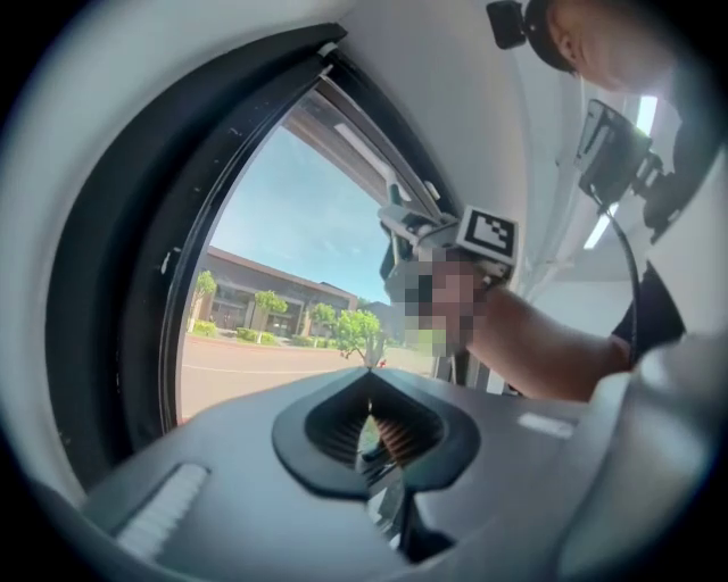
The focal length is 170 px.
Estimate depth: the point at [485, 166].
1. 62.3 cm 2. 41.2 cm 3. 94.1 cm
2. 41.2 cm
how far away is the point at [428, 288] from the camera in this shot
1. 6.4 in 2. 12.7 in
1. 6.4 in
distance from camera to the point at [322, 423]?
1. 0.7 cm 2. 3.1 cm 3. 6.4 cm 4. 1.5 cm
3. 6.4 cm
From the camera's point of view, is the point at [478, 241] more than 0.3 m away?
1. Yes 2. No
2. No
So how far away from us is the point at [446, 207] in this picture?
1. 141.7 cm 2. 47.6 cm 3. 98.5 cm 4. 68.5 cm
2. 47.6 cm
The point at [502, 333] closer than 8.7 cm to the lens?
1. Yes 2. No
2. No
